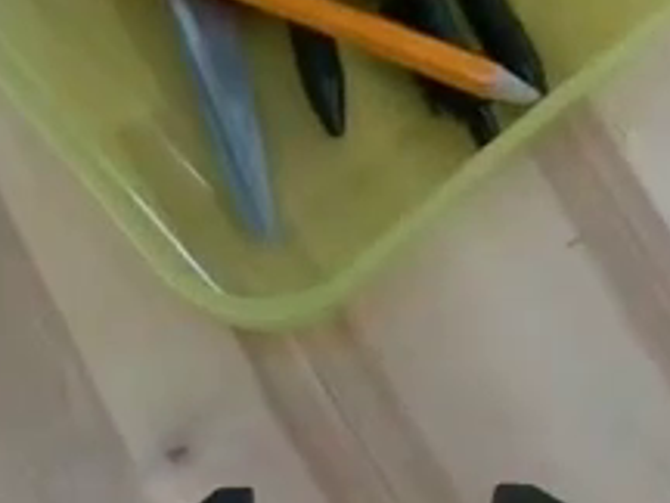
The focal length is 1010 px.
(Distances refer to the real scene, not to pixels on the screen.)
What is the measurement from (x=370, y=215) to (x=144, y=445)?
72mm

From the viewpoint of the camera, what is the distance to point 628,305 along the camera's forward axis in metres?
0.230

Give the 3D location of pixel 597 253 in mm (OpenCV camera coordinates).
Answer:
(59, 1, 234)

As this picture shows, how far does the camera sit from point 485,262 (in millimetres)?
232

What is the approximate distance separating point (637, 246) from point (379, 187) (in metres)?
0.060

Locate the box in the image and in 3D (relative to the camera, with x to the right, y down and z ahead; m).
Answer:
[305, 94], at (-0.007, -0.036, 0.241)

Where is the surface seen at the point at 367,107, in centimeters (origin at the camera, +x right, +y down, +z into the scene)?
(0.7, -3.3, 24.1)

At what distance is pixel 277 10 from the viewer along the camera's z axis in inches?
9.11

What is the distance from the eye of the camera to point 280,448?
21.8cm

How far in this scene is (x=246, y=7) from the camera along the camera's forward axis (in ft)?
0.808

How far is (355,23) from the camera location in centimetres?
22.7

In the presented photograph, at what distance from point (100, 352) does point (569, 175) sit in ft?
0.375

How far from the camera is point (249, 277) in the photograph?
22.8 centimetres

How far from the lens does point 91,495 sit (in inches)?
8.43
